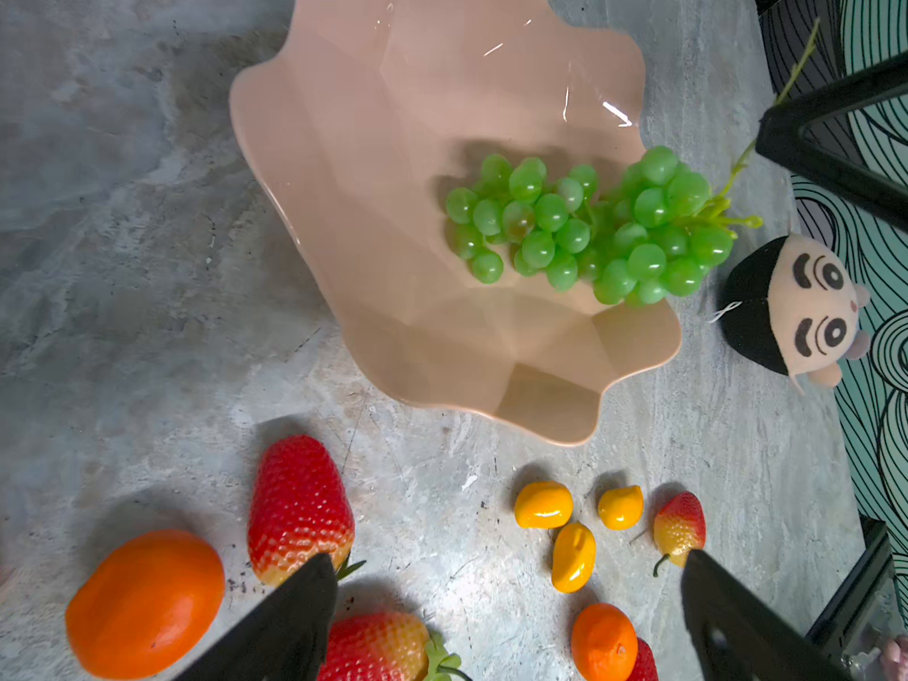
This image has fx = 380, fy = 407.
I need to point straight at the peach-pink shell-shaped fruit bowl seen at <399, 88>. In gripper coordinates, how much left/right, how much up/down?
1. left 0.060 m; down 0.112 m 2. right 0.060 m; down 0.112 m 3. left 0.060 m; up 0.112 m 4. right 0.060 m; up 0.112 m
3. left 0.060 m; up 0.112 m
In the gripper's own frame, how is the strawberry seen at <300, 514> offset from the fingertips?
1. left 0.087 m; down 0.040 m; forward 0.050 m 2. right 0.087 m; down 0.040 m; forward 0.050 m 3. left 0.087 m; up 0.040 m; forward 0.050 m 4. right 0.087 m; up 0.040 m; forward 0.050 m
1. left 0.087 m; down 0.040 m; forward 0.050 m
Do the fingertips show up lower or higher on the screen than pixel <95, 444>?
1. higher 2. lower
2. lower
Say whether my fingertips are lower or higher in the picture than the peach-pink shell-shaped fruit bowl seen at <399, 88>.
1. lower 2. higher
1. lower
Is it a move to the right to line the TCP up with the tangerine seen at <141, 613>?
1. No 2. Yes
1. No
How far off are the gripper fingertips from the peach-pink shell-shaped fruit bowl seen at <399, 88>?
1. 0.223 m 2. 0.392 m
1. 0.223 m
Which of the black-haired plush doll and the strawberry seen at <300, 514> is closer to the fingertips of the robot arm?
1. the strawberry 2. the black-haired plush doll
1. the strawberry
